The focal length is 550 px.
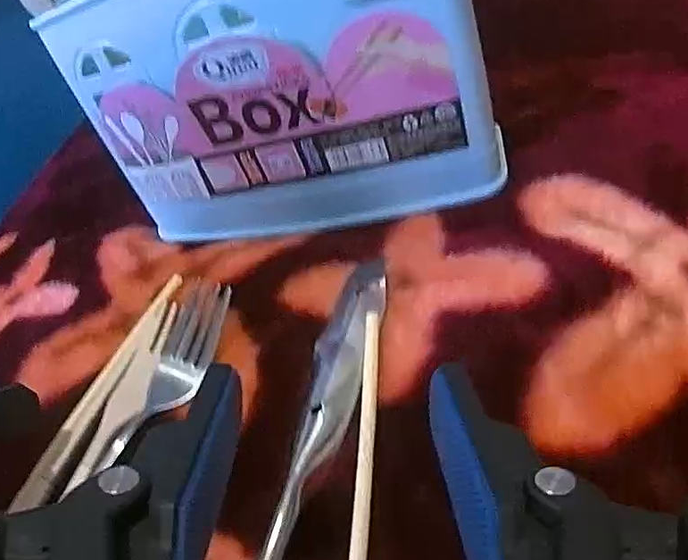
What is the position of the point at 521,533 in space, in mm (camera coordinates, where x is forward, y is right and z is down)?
(74, 27, 39)

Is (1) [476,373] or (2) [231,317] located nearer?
(1) [476,373]

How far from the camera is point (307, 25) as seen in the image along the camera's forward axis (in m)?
0.187

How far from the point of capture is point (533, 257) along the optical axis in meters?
0.203

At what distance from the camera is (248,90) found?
0.208 m

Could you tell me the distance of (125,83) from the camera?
0.215 metres

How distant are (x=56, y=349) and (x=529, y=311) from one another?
8.51 inches

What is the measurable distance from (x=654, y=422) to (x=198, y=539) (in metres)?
0.129

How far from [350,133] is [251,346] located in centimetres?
9.6

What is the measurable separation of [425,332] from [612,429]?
75 millimetres

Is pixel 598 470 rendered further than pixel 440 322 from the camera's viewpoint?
No

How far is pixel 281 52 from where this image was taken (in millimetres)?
194

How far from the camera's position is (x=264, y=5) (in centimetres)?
18.1

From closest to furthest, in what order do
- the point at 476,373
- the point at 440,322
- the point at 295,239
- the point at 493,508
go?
the point at 493,508 → the point at 476,373 → the point at 440,322 → the point at 295,239

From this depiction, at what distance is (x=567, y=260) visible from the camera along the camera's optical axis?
7.76 inches

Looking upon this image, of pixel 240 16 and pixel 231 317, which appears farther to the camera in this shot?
pixel 231 317

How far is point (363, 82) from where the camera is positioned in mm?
205

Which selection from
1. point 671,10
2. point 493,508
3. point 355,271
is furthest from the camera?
point 671,10

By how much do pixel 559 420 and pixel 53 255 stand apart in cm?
30.0

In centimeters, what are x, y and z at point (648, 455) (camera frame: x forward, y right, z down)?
(13.3, 8.6, 5.1)

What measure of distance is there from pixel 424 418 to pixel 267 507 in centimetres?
5.7

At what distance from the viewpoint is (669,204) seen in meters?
0.201

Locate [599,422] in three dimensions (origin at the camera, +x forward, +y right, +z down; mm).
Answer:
(146, 75, 43)
